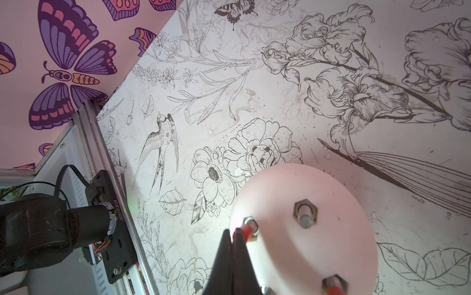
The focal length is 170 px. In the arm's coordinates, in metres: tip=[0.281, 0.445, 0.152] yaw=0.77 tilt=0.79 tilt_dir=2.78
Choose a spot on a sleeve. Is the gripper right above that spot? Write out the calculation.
Sleeve: pixel (247, 229)
Where the gripper would land: (245, 229)
Gap right in the image ≈ 0.002 m
Gap up in the image ≈ 0.002 m
Image right, in the arm's axes = (cos(yaw), sin(yaw)) = (cos(0.77), sin(0.77)) = (0.718, 0.696)
Image up, in the arm's axes = (-sin(yaw), cos(yaw)) = (-0.696, 0.718)
Move = gap right × image right + gap up × image up = 0.002 × (0.718, 0.696) + 0.002 × (-0.696, 0.718) = (0.000, 0.003) m
New position = tip + move = (0.281, 0.445) + (0.000, 0.003) = (0.281, 0.448) m
Length of the move = √(0.000² + 0.003²) = 0.003 m
Lined up (within 0.02 m)? 0.003 < 0.02, so yes
